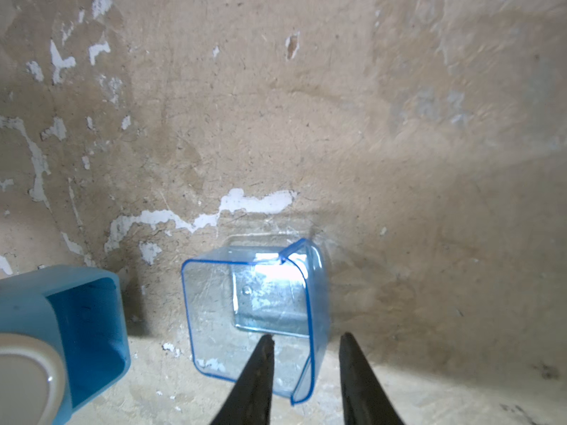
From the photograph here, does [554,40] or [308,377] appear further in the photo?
[308,377]

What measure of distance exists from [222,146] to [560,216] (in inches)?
5.58

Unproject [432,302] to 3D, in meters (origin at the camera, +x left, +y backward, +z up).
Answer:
(-0.064, -0.097, -0.036)

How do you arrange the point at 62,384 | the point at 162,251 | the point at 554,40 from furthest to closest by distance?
the point at 162,251, the point at 62,384, the point at 554,40

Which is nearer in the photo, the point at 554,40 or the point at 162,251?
the point at 554,40

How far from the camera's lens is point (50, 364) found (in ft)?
0.34

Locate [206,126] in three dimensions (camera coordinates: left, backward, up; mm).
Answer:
(38, -124, 40)

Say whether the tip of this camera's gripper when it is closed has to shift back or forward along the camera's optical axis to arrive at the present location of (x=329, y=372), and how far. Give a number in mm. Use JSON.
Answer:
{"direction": "forward", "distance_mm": 23}

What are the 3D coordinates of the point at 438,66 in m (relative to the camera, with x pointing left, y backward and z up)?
(-0.059, -0.086, 0.052)

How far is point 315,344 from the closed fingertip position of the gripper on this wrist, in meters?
0.02

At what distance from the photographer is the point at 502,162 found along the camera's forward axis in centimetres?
8.2

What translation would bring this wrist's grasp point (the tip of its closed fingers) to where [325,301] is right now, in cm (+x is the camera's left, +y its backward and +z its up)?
(-1.2, -1.9, 1.1)

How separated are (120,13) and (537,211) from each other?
0.21 metres

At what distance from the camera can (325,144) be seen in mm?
104

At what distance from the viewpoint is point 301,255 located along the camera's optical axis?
11.3 cm

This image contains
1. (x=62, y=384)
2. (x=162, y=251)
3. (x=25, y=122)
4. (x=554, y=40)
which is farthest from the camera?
(x=25, y=122)

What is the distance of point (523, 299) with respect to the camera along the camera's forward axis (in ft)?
0.28

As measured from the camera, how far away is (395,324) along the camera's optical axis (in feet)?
0.34

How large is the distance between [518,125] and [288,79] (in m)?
0.09

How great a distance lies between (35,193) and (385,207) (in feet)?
0.73

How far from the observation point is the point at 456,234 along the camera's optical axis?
0.09 meters

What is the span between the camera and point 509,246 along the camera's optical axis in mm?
85

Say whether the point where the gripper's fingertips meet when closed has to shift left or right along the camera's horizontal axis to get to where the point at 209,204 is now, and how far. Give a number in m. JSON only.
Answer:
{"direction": "left", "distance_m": 0.047}

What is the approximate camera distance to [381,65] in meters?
0.09

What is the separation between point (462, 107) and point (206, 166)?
0.380 feet

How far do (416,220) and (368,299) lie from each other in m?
0.04

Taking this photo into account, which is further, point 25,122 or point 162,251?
point 25,122
